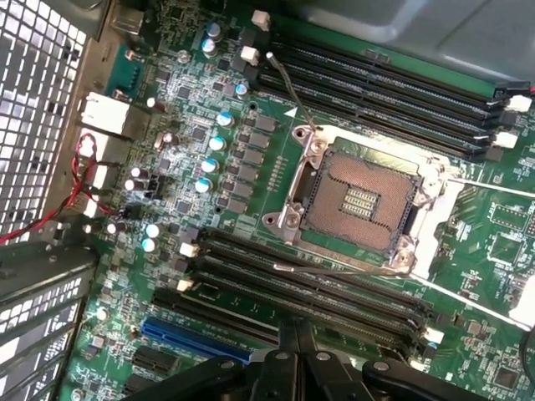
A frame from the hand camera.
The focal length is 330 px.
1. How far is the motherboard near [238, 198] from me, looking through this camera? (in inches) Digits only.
8.0
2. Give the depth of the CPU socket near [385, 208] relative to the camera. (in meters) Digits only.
0.198
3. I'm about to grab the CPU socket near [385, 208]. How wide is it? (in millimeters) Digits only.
87
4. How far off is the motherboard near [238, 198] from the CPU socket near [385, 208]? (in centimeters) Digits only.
8.9
